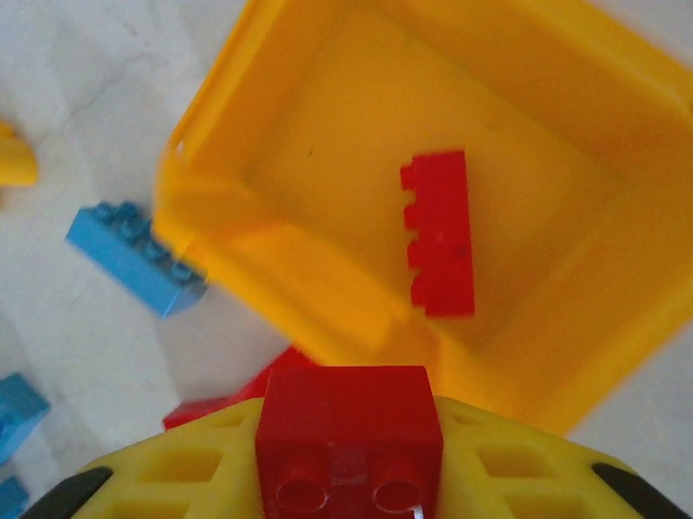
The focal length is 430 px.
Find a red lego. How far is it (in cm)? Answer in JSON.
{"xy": [350, 437], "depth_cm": 6.7}
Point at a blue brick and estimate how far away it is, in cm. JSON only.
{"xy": [112, 233], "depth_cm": 19.5}
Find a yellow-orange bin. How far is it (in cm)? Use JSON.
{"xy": [283, 199], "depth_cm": 20.4}
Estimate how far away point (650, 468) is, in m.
0.191
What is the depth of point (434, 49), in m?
0.179
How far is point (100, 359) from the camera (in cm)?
24.9
